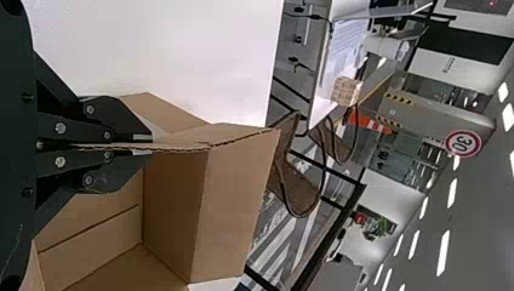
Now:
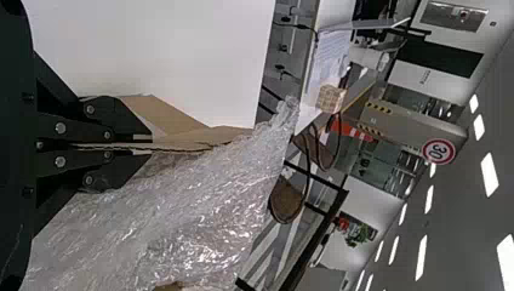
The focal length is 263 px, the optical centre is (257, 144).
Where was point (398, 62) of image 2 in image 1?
[419, 50]
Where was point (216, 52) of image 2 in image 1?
[223, 47]
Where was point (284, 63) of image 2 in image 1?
[297, 55]
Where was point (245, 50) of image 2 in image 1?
[253, 43]
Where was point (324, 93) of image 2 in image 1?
[339, 86]
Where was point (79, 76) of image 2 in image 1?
[81, 77]
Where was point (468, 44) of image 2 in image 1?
[498, 28]
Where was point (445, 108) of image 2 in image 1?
[471, 98]
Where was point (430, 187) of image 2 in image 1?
[454, 180]
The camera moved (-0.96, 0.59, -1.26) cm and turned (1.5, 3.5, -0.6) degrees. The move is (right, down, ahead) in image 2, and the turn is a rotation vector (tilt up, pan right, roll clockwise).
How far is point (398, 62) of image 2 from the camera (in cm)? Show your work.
Same point in image 1: (419, 50)
Lens distortion: small
Without the rotation = (419, 50) rotated by (-1.5, -3.5, 0.6) degrees = (397, 62)
Disparity in x = 397 - 398 = -1 px, too small to triangulate
Depth ~ 924.7 cm
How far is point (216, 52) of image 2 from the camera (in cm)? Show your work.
Same point in image 1: (223, 47)
Lens distortion: small
Without the rotation = (223, 47) rotated by (-1.5, -3.5, 0.6) degrees = (208, 53)
Disparity in x = 208 - 216 = -8 px, too small to triangulate
Depth ~ 37.9 cm
